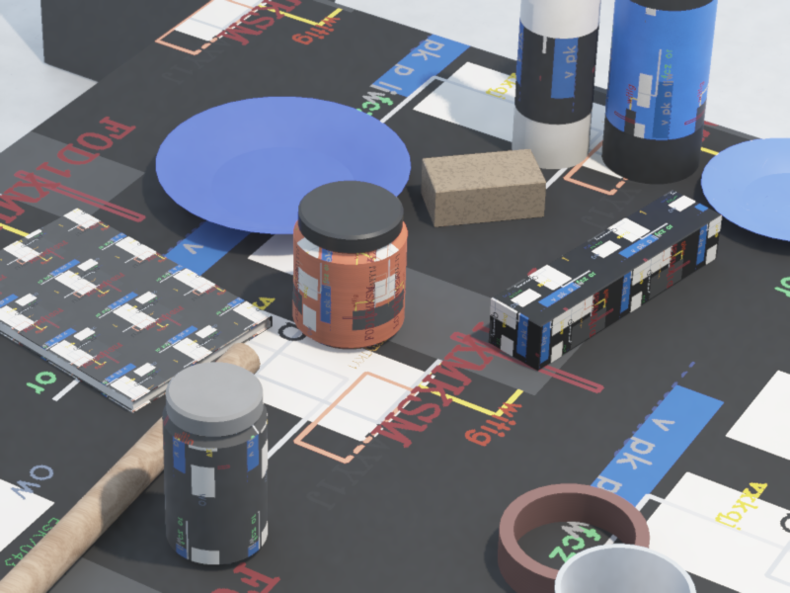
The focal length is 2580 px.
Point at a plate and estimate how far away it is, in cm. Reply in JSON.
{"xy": [275, 159], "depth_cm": 197.2}
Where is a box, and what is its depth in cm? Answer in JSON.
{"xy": [603, 280], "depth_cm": 179.1}
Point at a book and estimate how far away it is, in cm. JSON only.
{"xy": [116, 309], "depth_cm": 179.6}
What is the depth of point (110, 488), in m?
1.615
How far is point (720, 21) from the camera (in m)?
3.762
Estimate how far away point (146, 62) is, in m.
2.093
